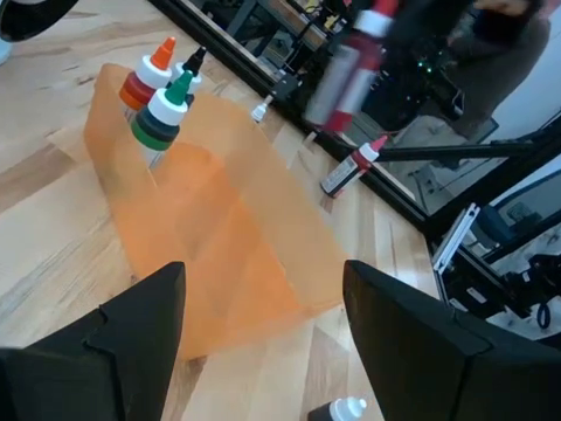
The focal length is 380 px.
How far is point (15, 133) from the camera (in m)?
0.312
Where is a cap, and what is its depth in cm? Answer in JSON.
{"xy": [164, 53], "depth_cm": 30.5}
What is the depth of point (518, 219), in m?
3.330
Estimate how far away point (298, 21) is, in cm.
199.1
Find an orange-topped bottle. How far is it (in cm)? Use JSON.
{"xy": [149, 77], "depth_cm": 31.0}
